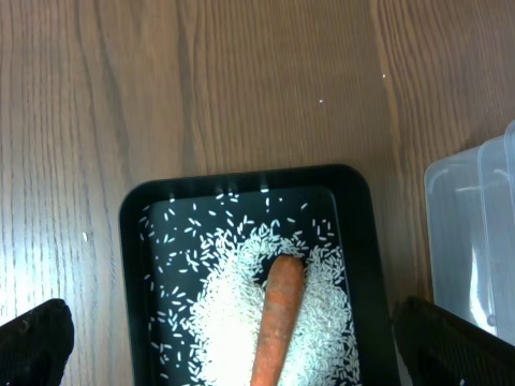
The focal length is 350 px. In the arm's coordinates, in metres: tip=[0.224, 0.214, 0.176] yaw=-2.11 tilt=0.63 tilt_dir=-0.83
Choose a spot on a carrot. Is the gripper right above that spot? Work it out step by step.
Carrot: at (277, 321)
Spot straight below the gripper: (181, 268)
Gap right in the picture: about 0.070 m
Gap up in the picture: about -0.036 m
Picture right, in the arm's axes = (cos(yaw), sin(yaw)) = (cos(-2.11), sin(-2.11)) = (-0.513, -0.858)
Picture up, in the arm's axes = (-sin(yaw), cos(yaw)) = (0.858, -0.513)
Move = gap right * picture right + gap up * picture up = 0.070 * (-0.513, -0.858) + (-0.036) * (0.858, -0.513) = (-0.067, -0.042) m
Target = tip + move = (0.224, 0.214) + (-0.067, -0.042) = (0.157, 0.172) m
Distance to move = sqrt((-0.067)^2 + (-0.042)^2) = 0.079 m
Lined up (within 0.02 m)? 0.079 >= 0.02, so no
